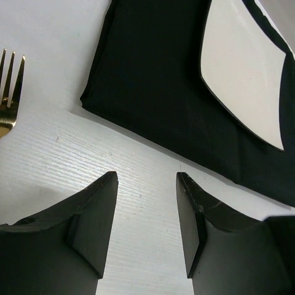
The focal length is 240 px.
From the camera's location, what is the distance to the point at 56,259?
62 millimetres

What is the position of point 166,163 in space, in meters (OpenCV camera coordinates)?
(0.020, 0.017, 0.257)

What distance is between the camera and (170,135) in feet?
0.806

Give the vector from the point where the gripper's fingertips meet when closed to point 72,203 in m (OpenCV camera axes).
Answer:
(-0.031, 0.003, -0.055)

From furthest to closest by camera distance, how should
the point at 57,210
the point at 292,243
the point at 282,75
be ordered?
the point at 282,75 → the point at 57,210 → the point at 292,243

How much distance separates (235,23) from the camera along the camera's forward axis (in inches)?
14.09

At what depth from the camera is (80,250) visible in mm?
79

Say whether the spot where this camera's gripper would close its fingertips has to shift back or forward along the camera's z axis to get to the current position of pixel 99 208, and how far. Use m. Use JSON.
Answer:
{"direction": "back", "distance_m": 0.044}

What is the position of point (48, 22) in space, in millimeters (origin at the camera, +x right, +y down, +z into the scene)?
(-82, -103, 202)

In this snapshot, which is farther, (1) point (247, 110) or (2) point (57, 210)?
(1) point (247, 110)

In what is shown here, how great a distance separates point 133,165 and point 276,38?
0.445 m

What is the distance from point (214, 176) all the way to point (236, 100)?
0.366 feet

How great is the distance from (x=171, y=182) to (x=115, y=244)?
87 millimetres

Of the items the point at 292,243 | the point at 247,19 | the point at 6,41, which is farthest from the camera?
the point at 247,19

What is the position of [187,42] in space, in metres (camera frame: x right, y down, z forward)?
(0.049, -0.127, 0.289)

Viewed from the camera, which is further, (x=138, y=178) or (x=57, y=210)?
(x=138, y=178)

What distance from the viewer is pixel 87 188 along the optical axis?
114 millimetres

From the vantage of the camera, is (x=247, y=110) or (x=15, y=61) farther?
(x=247, y=110)

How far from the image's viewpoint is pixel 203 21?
308mm

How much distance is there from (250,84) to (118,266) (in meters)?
0.312

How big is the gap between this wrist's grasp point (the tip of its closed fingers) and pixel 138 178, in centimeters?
8.4

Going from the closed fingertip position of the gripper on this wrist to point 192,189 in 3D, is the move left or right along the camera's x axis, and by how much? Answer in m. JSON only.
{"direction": "right", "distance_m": 0.019}

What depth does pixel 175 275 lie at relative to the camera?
0.792ft

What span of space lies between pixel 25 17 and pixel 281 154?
0.410 meters

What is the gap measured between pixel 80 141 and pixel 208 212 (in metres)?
0.146

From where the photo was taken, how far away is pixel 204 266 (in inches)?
2.80

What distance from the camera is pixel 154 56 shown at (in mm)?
249
